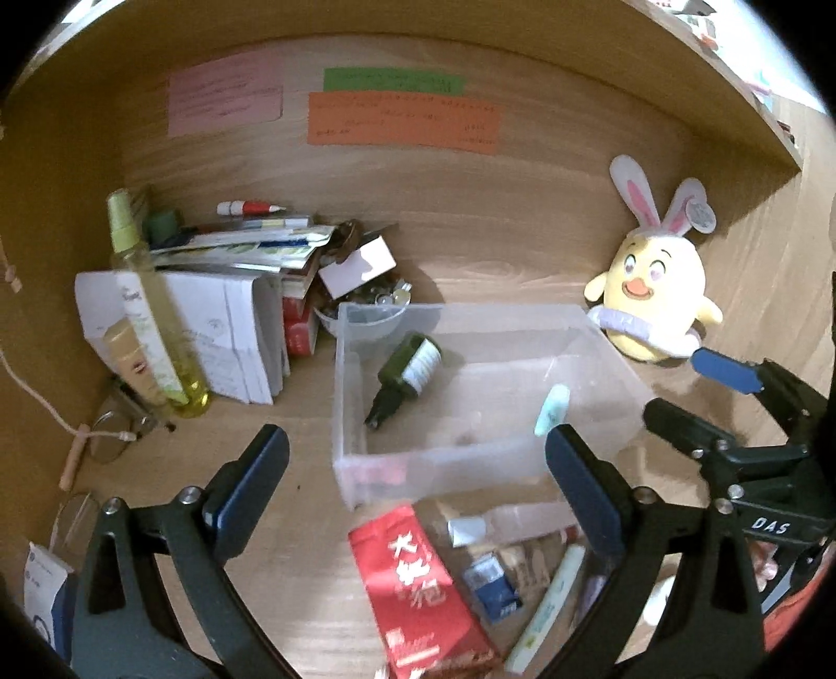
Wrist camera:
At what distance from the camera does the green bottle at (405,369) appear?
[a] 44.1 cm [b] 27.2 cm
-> b
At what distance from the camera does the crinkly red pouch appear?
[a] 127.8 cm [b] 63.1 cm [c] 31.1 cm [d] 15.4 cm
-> d
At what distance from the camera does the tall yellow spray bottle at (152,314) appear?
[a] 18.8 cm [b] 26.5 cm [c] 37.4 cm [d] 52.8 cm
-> a
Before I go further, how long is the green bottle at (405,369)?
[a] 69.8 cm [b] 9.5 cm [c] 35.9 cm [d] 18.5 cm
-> b
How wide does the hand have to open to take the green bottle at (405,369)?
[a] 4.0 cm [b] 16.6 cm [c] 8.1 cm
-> a
